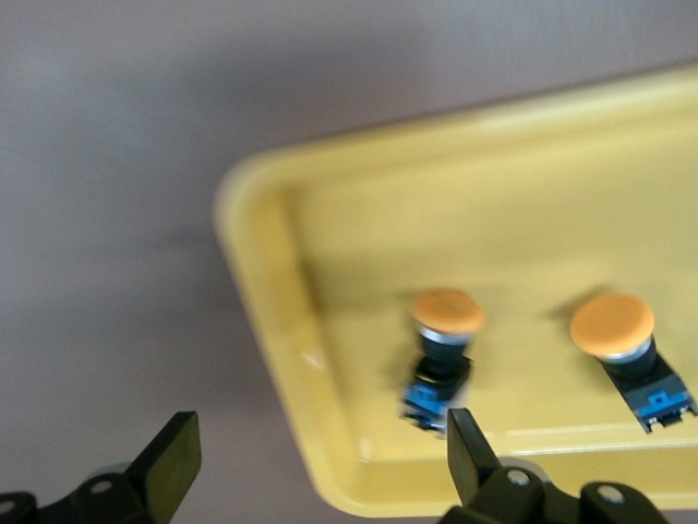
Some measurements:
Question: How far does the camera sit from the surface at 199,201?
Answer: 24.6 cm.

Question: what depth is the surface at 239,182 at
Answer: 21.7 cm.

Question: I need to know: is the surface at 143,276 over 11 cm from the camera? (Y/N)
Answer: Y.

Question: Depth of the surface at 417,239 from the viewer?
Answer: 24.3 cm.

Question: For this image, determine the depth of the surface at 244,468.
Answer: 34.5 cm.

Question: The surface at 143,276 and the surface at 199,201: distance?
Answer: 7.0 cm.

